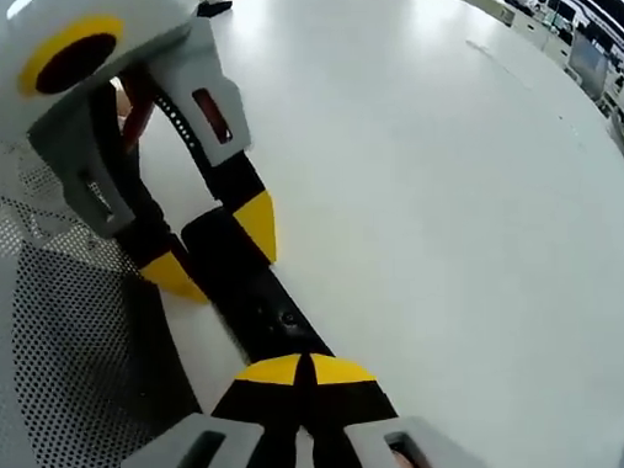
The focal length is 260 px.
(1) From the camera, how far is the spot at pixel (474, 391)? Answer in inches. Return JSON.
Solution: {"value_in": 4.7}
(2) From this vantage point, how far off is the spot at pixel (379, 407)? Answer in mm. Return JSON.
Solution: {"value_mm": 63}
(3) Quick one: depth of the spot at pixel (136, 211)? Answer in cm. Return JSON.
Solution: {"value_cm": 9.8}
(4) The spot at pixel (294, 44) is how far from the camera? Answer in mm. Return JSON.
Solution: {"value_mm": 281}
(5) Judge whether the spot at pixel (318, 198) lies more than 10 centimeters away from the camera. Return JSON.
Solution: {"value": true}
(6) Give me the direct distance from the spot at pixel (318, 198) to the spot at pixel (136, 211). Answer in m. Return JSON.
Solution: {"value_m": 0.115}
